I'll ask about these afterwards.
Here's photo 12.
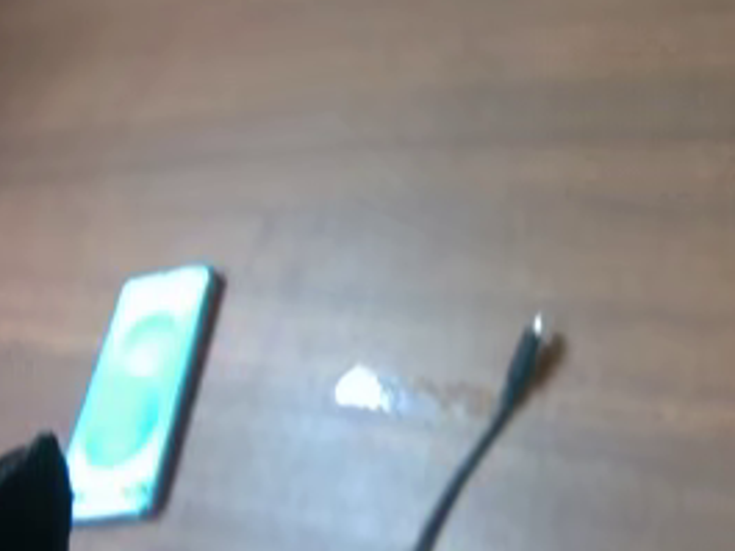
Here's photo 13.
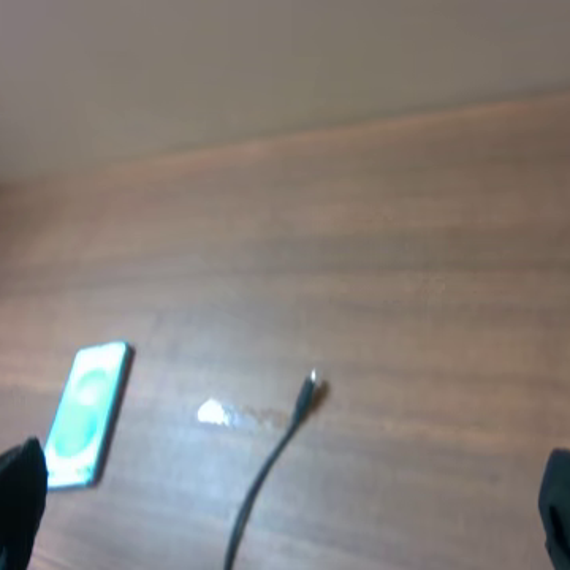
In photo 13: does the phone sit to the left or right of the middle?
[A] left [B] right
[A] left
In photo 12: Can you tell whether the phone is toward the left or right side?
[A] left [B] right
[A] left
